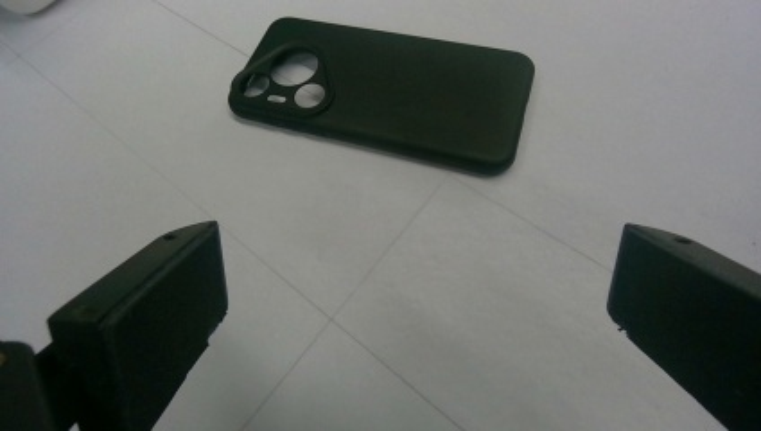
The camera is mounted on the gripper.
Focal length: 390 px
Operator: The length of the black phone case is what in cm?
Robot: 16
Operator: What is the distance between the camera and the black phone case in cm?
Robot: 21
